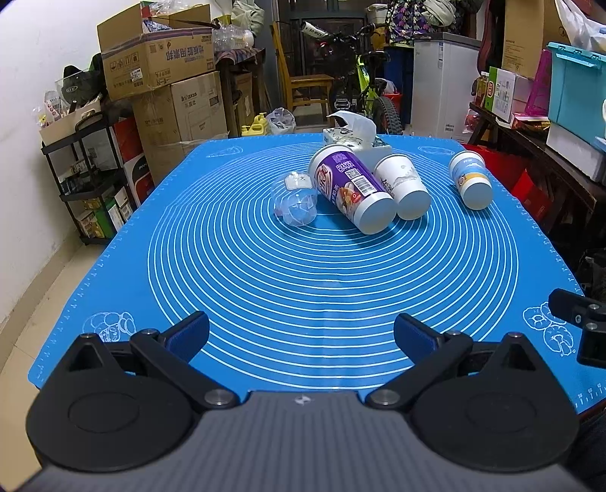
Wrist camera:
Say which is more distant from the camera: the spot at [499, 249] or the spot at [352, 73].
the spot at [352, 73]

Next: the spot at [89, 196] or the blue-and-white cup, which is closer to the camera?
the blue-and-white cup

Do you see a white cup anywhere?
yes

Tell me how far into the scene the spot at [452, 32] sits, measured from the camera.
1448 millimeters

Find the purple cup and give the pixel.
[352, 189]

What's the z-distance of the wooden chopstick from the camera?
not in this picture

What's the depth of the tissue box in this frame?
456 millimeters

